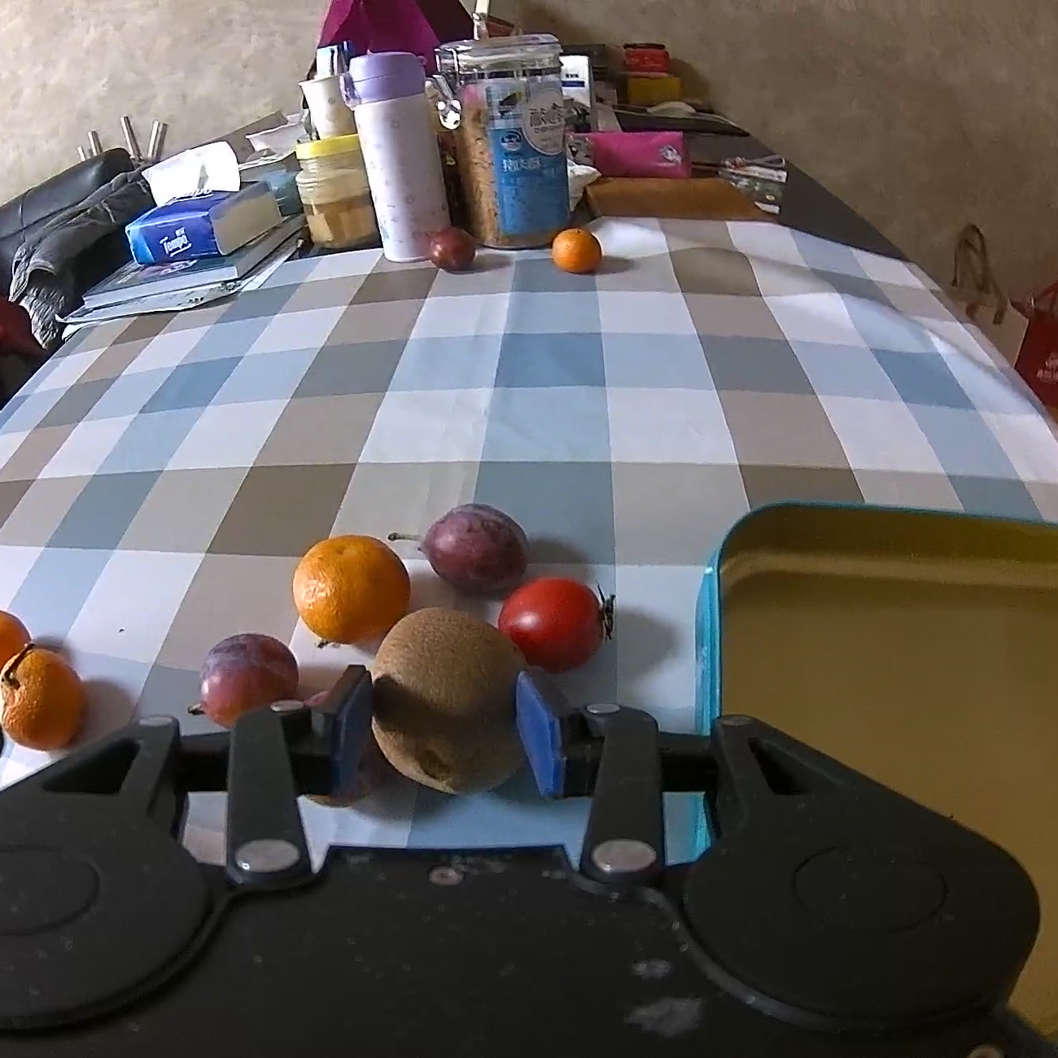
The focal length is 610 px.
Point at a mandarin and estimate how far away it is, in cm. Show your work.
Position in the image: (350, 582)
Endpoints: (293, 589), (409, 589)
Size in the image = 409 - 293 = 116 px
True size ≈ 4.3 cm
Depth = focal length * true size / size in the image = 610 * 4.3 / 116 = 22.6 cm
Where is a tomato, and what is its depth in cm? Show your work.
Position in the image: (557, 622)
Endpoints: (505, 601), (600, 643)
Size in the image = sqrt((600 - 505)^2 + (643 - 601)^2) = 104 px
True size ≈ 3.5 cm
Depth = focal length * true size / size in the image = 610 * 3.5 / 104 = 20.5 cm
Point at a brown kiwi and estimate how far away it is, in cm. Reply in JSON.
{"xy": [449, 747], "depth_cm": 12.8}
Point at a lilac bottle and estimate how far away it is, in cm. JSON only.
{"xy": [386, 82], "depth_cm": 38.5}
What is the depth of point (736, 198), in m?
0.503
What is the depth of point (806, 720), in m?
0.181
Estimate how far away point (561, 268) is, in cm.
44.9
